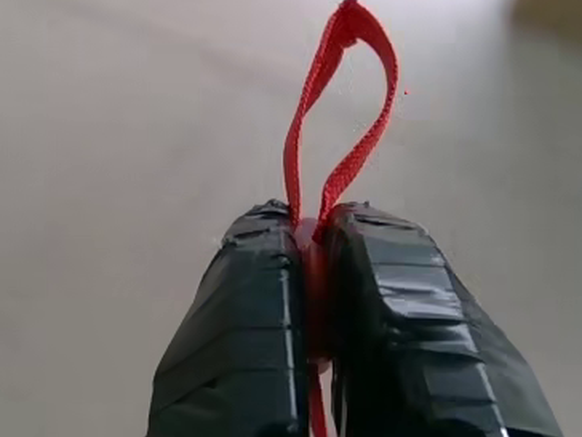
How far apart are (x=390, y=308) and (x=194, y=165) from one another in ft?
0.47

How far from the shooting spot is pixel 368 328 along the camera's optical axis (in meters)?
0.07

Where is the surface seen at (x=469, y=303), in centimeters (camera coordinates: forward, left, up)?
(7.2, -2.0, -0.9)

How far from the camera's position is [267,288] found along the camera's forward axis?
0.225 ft

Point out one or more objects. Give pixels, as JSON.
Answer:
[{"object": "red keychain", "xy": [346, 93]}]

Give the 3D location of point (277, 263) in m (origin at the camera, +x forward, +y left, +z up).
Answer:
(0.072, 0.002, -0.005)

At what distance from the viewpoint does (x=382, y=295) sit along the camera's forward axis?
0.07m

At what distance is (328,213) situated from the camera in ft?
0.31

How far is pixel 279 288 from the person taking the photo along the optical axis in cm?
6.9

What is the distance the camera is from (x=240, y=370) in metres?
0.06

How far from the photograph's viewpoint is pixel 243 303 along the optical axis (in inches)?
2.65

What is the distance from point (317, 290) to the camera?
0.09 metres

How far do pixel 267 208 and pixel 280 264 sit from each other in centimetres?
2.3
